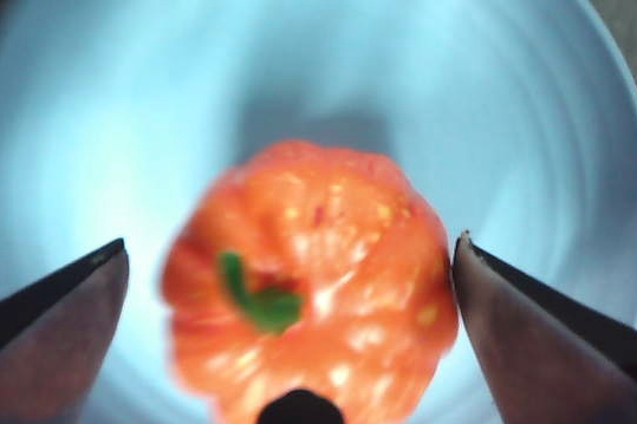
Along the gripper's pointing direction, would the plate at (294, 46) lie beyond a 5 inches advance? no
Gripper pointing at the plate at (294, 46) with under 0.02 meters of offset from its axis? no
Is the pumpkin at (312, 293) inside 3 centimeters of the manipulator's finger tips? yes
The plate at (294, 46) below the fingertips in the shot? no
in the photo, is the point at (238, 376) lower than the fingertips yes
